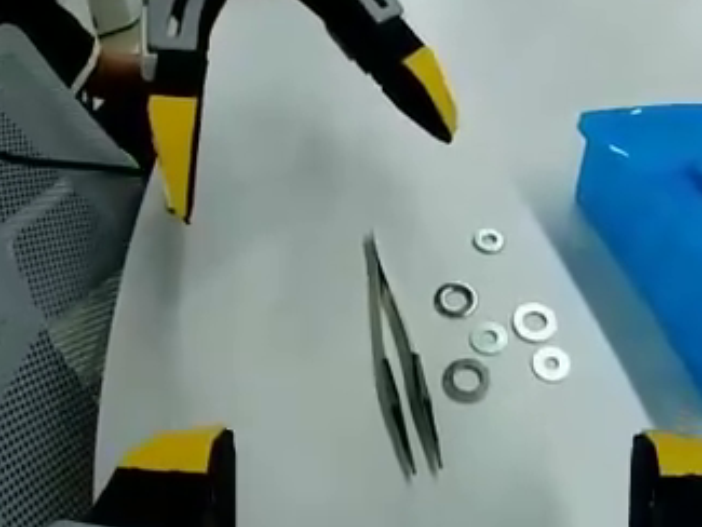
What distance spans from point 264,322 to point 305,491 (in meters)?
0.079

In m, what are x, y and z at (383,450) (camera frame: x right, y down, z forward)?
(0.010, 0.069, 0.158)

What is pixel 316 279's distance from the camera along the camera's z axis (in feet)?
0.715

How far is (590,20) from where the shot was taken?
0.437 metres

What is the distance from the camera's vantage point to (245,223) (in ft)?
0.826

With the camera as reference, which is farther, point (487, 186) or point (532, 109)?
point (532, 109)

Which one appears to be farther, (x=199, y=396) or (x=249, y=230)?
(x=249, y=230)

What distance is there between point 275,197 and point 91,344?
146 mm

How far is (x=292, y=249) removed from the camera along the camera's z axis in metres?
0.233

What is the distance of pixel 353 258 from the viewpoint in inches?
8.81

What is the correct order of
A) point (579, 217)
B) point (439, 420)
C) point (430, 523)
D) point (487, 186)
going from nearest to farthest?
point (430, 523) → point (439, 420) → point (579, 217) → point (487, 186)

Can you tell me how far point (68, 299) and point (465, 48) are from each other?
0.387 meters

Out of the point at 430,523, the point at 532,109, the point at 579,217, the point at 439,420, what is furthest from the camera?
the point at 532,109

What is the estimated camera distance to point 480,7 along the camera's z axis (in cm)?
47.9

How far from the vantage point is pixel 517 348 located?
178mm

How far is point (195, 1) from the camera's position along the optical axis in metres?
0.166

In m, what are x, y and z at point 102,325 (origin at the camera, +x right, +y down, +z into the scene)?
(-0.157, 0.040, 0.255)

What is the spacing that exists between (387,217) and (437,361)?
0.297 ft

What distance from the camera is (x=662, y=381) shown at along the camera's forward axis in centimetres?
15.4

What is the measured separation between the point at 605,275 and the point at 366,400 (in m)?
0.128

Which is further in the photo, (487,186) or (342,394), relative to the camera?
(487,186)

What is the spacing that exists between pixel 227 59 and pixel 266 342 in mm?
354

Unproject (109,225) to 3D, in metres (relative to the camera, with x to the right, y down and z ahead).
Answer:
(-0.168, -0.023, 0.282)
